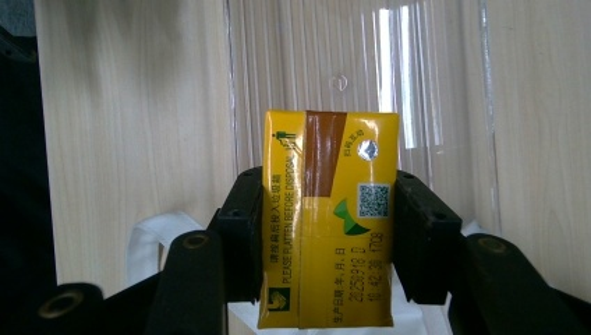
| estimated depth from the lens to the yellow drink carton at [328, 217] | 82 millimetres |
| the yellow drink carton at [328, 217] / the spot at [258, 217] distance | 19 millimetres |
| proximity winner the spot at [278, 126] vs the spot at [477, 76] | the spot at [278, 126] |
